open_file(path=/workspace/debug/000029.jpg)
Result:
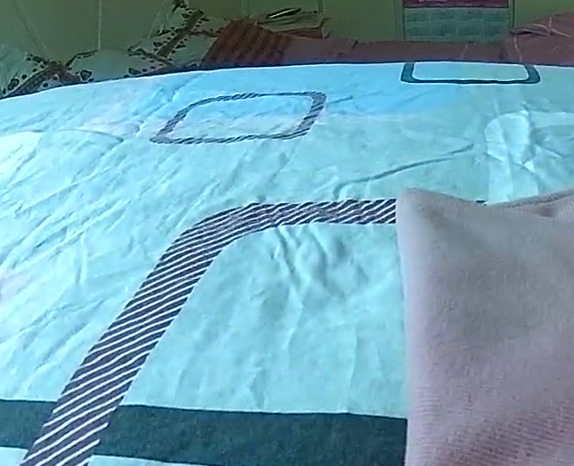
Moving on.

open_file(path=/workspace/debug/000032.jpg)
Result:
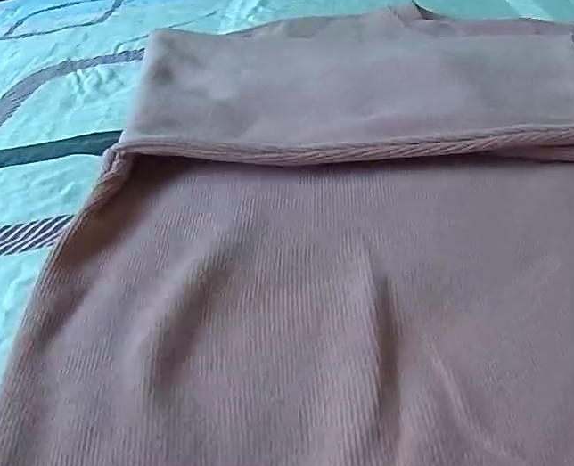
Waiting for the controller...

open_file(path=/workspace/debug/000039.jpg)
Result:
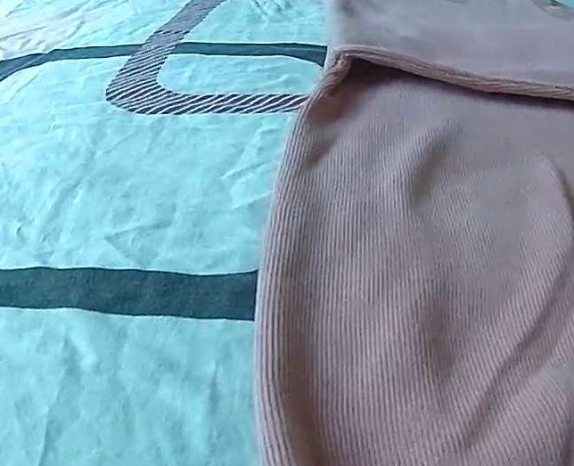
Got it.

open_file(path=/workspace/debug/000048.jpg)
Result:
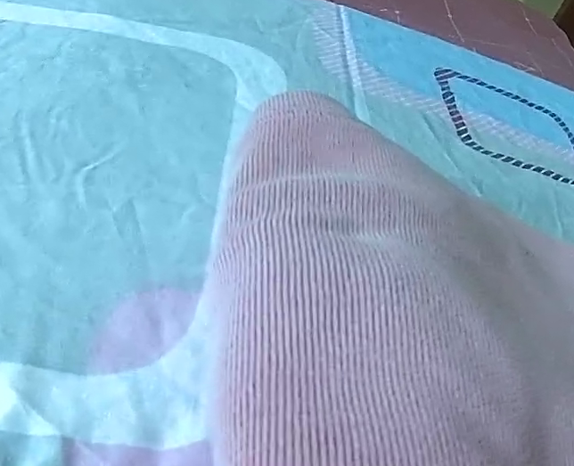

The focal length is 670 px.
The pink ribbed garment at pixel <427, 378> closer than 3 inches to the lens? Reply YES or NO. NO
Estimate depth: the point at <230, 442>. approximately 5.0 inches
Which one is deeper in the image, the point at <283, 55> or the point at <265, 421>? the point at <283, 55>
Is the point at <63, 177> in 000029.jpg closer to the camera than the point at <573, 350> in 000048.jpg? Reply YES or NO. NO
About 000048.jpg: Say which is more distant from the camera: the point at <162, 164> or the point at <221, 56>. the point at <221, 56>
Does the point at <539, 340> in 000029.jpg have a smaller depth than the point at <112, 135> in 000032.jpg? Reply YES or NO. YES
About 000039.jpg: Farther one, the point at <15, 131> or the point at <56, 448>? the point at <15, 131>
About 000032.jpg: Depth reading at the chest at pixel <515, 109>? approximately 11.9 inches
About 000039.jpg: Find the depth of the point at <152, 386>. approximately 7.3 inches
